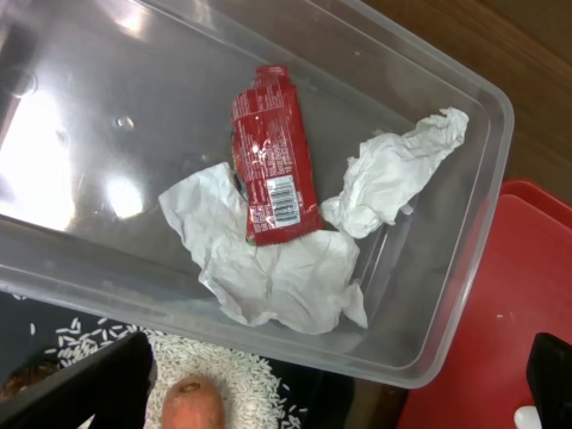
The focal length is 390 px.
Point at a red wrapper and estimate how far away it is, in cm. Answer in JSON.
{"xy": [269, 149], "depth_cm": 24.9}
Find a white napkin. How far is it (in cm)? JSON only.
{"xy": [280, 281], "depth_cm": 26.0}
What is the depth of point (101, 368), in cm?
7.6
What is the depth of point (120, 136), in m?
0.250
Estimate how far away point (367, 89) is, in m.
0.298
